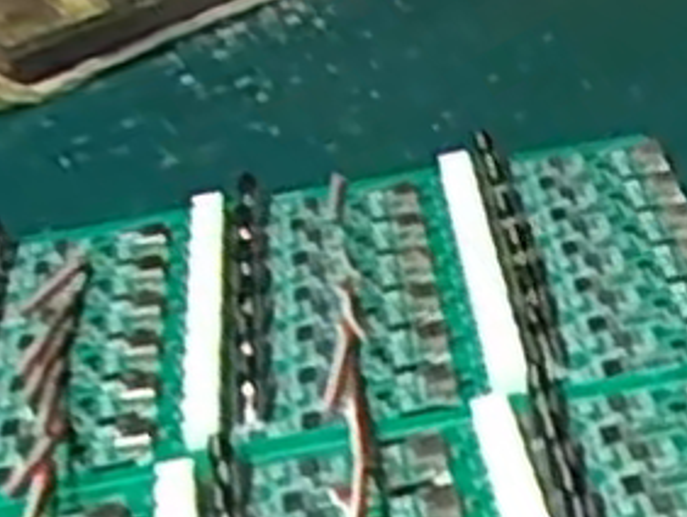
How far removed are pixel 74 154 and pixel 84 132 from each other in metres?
0.013

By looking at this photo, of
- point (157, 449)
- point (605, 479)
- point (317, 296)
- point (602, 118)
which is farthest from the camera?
point (602, 118)

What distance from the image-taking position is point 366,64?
1.507 feet

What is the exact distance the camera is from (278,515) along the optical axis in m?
0.290

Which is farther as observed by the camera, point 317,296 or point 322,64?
point 322,64

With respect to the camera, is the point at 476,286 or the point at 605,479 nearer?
the point at 605,479

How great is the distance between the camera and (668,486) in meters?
0.278

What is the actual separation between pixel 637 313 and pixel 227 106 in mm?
171

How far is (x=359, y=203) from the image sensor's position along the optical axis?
38.2cm

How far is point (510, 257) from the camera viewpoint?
0.347m

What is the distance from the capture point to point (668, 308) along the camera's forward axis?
12.76 inches

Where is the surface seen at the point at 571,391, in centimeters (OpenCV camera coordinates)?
(4.7, 2.7, 30.4)

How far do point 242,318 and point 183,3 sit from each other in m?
0.179

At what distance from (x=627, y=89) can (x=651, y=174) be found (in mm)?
56

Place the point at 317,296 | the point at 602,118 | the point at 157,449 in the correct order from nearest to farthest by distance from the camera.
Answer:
the point at 157,449
the point at 317,296
the point at 602,118

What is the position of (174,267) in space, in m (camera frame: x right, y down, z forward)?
(-0.040, 0.002, 0.369)

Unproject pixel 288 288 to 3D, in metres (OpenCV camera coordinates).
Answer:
(-0.013, 0.007, 0.355)

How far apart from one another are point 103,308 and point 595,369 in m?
0.121

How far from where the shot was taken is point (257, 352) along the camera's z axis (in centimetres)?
32.9

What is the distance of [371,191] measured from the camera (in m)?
0.386

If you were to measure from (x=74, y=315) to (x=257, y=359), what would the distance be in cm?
5.8

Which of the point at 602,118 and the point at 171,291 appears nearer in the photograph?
the point at 171,291

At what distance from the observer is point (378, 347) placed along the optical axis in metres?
0.328
